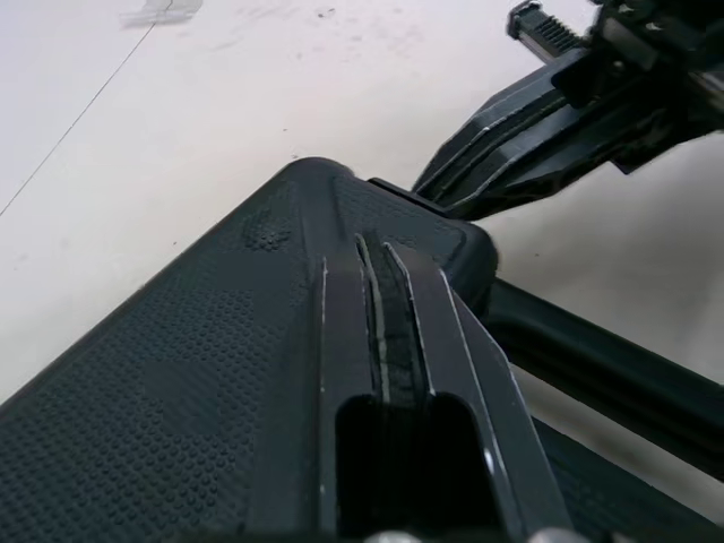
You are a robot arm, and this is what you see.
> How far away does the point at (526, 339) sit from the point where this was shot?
Roughly 11.1 centimeters.
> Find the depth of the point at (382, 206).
Roughly 11.5 centimeters.
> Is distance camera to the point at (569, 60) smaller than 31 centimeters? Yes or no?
Yes.
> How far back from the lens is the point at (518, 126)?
Roughly 12.5 centimeters.
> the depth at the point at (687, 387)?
Roughly 10.0 centimeters.
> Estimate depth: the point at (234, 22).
Roughly 30.2 centimeters.
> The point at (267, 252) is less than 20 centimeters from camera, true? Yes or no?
Yes.
